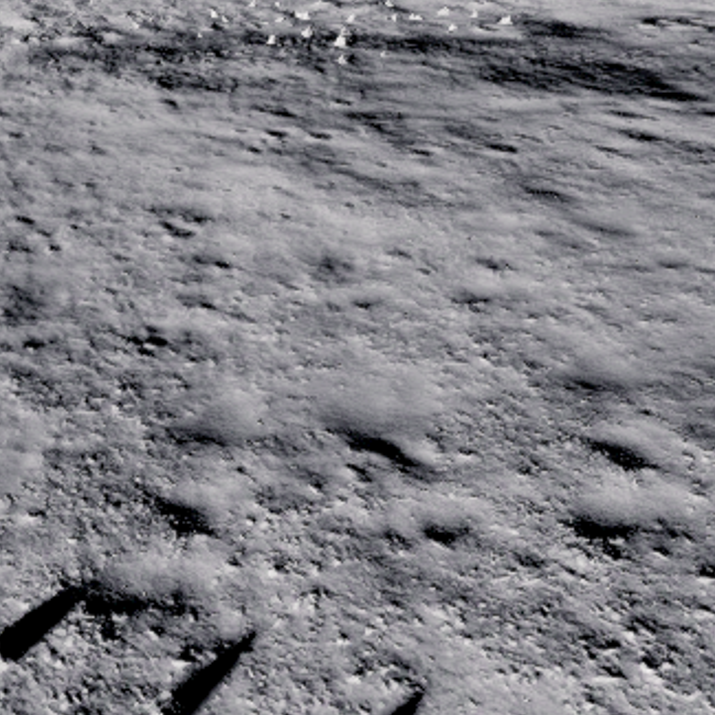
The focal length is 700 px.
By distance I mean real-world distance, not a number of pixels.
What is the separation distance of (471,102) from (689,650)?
541 inches

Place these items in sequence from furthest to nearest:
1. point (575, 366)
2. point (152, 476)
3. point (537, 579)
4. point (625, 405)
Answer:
point (575, 366), point (625, 405), point (152, 476), point (537, 579)

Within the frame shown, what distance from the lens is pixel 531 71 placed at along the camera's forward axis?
18.2 metres

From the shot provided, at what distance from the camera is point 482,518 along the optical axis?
603 centimetres

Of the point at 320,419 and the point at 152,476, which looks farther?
the point at 320,419

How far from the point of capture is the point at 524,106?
1595 cm

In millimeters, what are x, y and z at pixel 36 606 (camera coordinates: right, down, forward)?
(-2626, 2042, 5439)

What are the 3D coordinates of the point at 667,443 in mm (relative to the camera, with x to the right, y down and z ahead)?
(2978, 870, 6753)

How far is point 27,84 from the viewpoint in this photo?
19617mm

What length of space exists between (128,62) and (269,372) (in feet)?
52.9

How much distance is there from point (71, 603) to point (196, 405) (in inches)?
107

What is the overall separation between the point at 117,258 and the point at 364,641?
7697 mm

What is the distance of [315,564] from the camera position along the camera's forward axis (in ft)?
18.6

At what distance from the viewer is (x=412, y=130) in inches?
594

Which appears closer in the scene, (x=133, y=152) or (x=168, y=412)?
(x=168, y=412)

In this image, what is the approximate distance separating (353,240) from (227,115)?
7.17 metres

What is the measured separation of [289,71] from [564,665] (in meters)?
17.6

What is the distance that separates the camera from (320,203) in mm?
12204

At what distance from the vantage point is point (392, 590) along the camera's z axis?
540 cm

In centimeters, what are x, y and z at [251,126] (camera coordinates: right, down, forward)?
(-221, -461, 1585)

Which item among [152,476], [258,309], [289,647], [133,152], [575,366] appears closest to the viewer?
[289,647]

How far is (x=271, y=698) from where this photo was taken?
4.63 meters

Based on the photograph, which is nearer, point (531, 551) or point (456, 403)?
point (531, 551)
